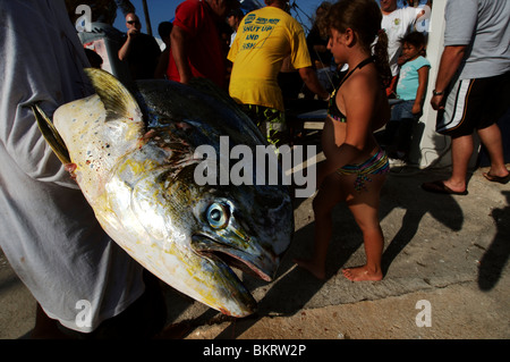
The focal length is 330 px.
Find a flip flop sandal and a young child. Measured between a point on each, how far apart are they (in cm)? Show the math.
Flip flop sandal: at (441, 188), depth ~ 196.0 cm
Young child: at (407, 98), depth ~ 240.1 cm
Gap across the image ~ 64.4 cm
Depth gap = 240.1 - 196.0 = 44.1 cm
Straight-line distance = sqrt(gap across the image**2 + depth gap**2) = sqrt(64.4**2 + 44.1**2) = 78.1 cm
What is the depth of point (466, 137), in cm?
188.8
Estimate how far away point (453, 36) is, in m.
1.692
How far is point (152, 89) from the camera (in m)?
0.693
